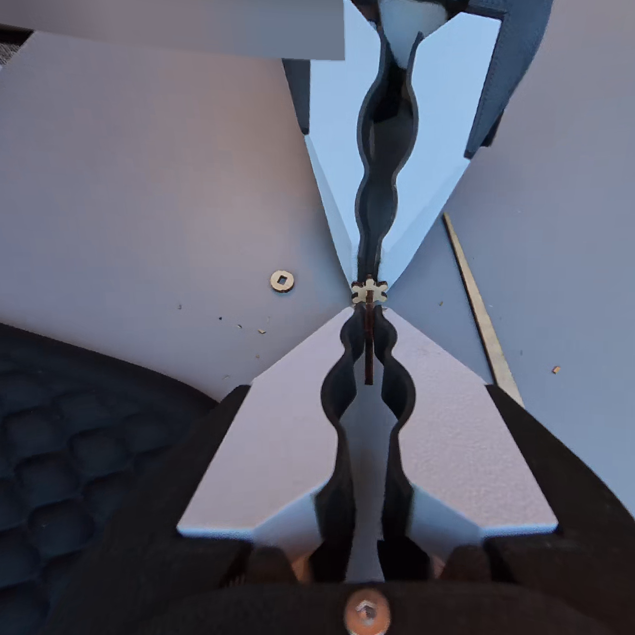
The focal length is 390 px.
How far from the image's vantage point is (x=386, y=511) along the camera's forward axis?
13.6 cm

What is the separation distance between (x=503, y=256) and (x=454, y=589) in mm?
169

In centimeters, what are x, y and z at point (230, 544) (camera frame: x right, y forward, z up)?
(-1.3, 6.3, -3.6)

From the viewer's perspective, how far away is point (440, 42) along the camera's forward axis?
0.427 ft

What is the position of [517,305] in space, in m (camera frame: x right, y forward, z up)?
(0.096, 0.173, 0.005)

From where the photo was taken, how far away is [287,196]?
19.7 centimetres

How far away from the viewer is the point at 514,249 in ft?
0.607

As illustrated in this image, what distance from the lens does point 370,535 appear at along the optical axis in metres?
0.137

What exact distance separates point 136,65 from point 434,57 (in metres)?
0.168

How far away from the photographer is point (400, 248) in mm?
153

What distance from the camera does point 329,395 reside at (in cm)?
9.4

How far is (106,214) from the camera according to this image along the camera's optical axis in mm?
193

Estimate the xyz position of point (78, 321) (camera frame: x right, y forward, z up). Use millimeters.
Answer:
(-92, 173, -3)

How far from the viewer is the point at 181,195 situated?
0.647 ft

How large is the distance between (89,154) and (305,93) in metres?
0.116
